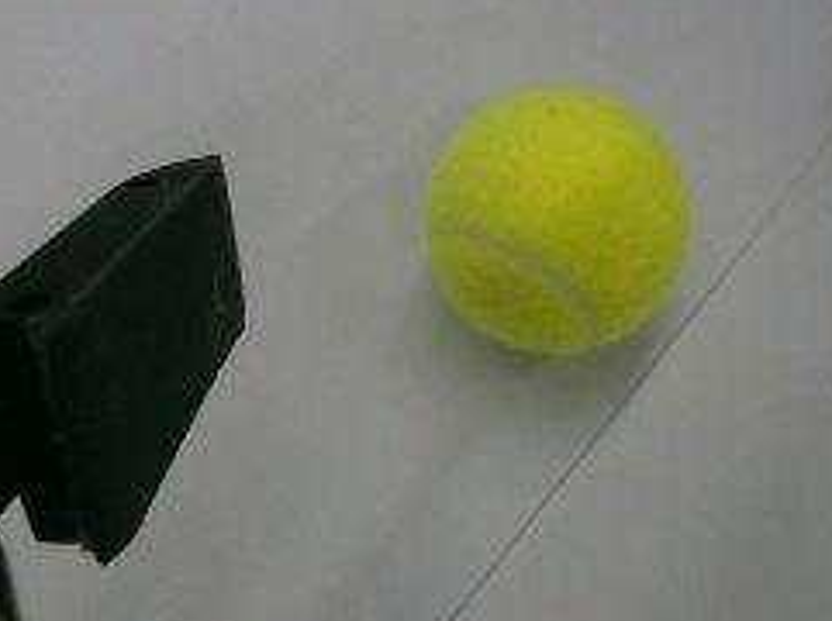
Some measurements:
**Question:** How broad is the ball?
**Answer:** 6.2 cm

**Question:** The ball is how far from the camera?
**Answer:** 16.3 cm

